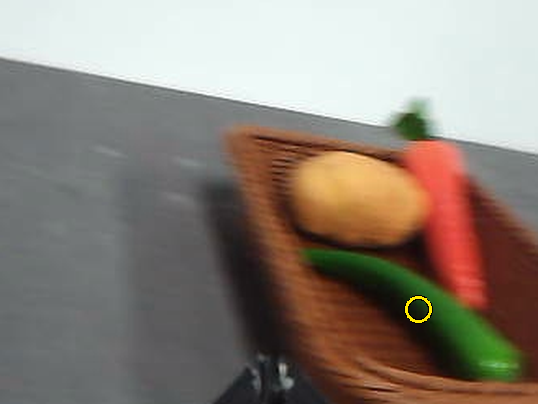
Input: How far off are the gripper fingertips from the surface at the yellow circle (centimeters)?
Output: 29.3 centimeters in a straight line.
